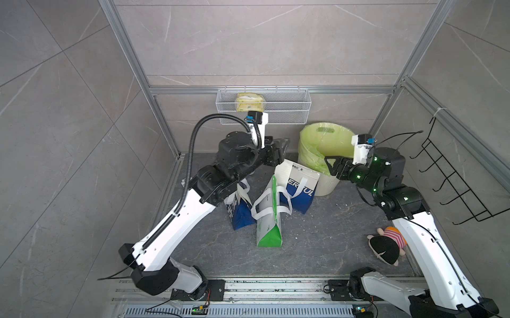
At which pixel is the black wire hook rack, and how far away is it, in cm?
(460, 188), 66.4 cm
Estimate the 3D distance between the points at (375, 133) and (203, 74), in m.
0.987
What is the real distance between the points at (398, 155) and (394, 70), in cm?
65.6
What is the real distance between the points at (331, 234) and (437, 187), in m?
0.443
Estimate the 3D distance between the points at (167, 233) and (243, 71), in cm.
76.8
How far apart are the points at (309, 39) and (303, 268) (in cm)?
94.3
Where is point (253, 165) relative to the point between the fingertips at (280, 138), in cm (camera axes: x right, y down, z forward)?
-7.8, 8.3, -10.5
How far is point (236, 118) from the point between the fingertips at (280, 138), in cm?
17.5
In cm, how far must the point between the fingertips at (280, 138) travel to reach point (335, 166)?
18.7
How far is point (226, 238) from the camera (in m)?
0.891
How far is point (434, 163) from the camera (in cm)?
74.7
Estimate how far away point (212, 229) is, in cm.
91.4
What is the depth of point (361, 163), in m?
0.576
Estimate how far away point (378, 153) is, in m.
0.477
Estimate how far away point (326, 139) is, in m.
0.973
